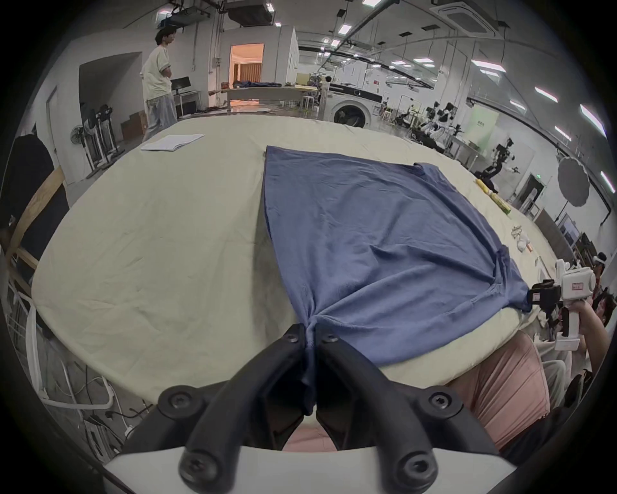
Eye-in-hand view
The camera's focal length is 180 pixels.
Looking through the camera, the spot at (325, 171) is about 374 millimeters away.
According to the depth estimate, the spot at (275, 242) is 227 millimeters from the camera.
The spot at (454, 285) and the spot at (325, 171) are 335 millimeters apart.
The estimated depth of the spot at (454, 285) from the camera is 228 millimeters.
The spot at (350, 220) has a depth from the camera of 229 millimeters.
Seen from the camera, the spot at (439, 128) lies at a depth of 3308 millimeters.
